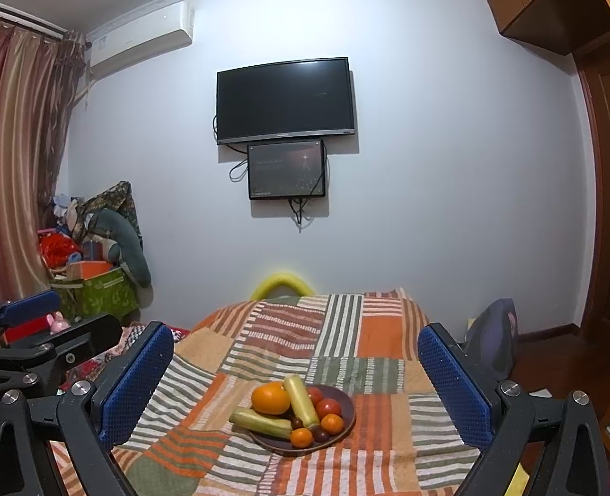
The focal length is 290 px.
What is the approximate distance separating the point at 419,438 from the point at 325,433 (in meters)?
0.16

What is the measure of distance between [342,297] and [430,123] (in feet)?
3.63

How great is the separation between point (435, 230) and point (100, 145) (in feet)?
7.36

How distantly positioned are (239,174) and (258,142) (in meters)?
0.21

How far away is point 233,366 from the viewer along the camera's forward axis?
640mm

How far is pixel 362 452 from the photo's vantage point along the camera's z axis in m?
0.35

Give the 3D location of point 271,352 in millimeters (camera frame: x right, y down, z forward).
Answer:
(-81, 259, 690)

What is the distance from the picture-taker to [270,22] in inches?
53.71

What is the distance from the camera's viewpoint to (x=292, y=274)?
1596 millimetres

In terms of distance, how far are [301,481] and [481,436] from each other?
1.200ft

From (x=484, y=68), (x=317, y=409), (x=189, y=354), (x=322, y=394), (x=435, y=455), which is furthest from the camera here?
(x=484, y=68)

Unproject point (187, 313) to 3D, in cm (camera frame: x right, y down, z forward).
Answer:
(-74.2, 41.7, 171.6)

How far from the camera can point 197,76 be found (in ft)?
4.82

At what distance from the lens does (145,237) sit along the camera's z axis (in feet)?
5.46

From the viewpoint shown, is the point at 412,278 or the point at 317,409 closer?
the point at 317,409

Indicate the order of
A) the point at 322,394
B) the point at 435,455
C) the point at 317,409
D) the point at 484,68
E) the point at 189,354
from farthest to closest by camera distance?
the point at 484,68 > the point at 189,354 > the point at 322,394 > the point at 317,409 > the point at 435,455

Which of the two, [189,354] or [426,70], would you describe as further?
[426,70]

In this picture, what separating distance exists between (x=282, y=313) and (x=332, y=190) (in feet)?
2.82

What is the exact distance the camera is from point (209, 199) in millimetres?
1581

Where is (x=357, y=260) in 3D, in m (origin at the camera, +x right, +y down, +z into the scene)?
(0.280, 0.067, 1.545)

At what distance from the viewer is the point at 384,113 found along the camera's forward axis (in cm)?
139.7

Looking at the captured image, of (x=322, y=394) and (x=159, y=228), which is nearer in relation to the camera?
(x=322, y=394)

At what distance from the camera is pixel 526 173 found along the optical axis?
52.78 inches
